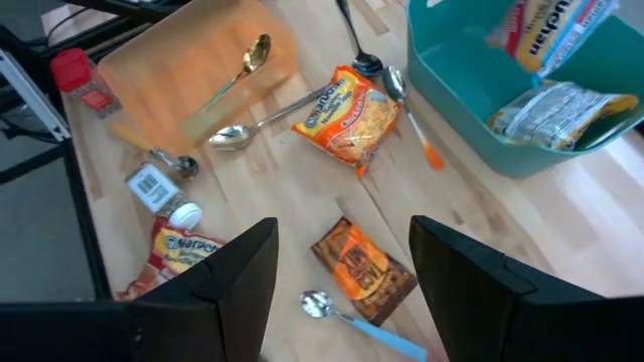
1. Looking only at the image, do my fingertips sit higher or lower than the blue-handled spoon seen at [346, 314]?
Higher
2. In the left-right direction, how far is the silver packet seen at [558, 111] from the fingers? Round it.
Right 11 inches
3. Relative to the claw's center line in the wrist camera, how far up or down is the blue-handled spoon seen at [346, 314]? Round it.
Down 9 inches
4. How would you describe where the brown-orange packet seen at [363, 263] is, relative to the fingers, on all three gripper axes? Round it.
Right 2 inches, down 7 inches, forward 10 inches
